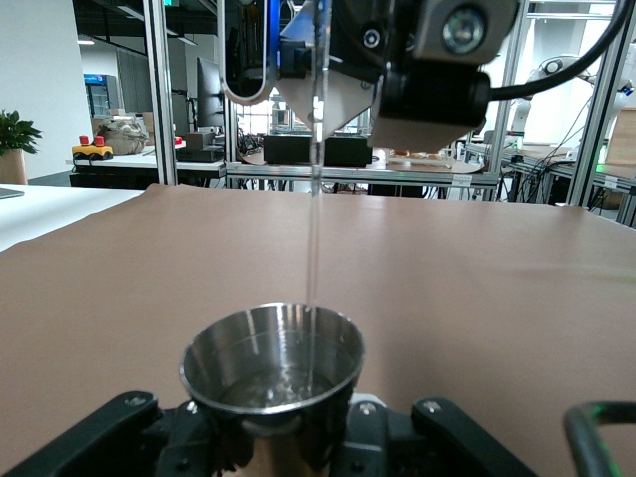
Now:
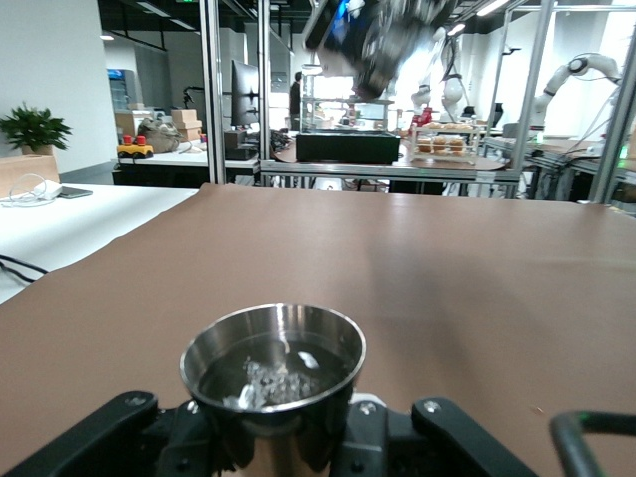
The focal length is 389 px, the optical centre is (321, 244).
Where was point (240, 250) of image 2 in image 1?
[163, 256]
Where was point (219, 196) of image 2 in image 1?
[166, 197]
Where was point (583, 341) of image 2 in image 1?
[555, 368]
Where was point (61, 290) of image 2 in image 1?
out of view
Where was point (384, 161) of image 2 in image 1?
[357, 164]
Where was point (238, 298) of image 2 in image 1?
[135, 315]
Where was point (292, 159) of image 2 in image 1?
[260, 161]
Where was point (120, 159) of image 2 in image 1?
[75, 160]
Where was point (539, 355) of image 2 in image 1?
[499, 389]
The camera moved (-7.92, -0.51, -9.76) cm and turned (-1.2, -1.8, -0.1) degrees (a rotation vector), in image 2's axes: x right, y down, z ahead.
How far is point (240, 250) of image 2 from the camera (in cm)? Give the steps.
Same point in image 1: (163, 256)
Lens distortion: small
Without the rotation = (163, 256) rotated by (1.2, 1.8, 0.1) degrees = (177, 247)
Parallax in x = 177 − 240 = -63 px
Pixels from centre = 177 − 321 = -144 px
Depth = (focal length × move right − pixels from centre × move ahead) / parallax = (389 × (-7.92) − (-144) × (-9.76)) / (-63) = (-3080.88 − 1405.44) / (-63) = -4486.32 / (-63) = 71.2 cm
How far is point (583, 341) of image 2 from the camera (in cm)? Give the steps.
Same point in image 1: (555, 368)
Lens distortion: small
Without the rotation = (555, 368) rotated by (1.2, 1.8, 0.1) degrees = (570, 362)
Parallax in y = 362 − 341 = 21 px
Pixels from centre = 362 − 244 = 118 px
Depth = (focal length × move down − pixels from centre × move ahead) / parallax = (389 × (-0.51) − 118 × (-9.76)) / 21 = (-198.39 − (-1151.68)) / 21 = 953.29 / 21 = 45.4 cm
